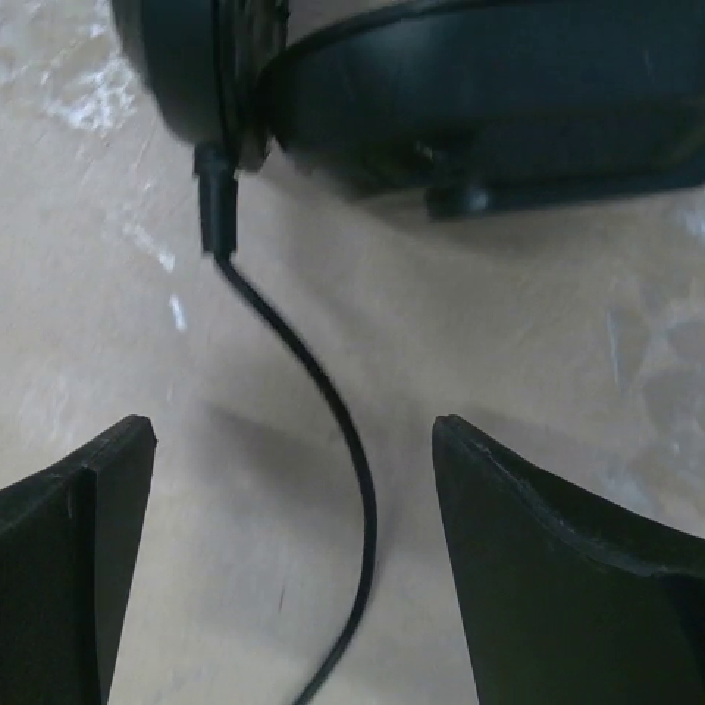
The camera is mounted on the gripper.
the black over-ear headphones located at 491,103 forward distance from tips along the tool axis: 0.3 inches.
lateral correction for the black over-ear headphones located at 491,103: Right 1.2 inches.
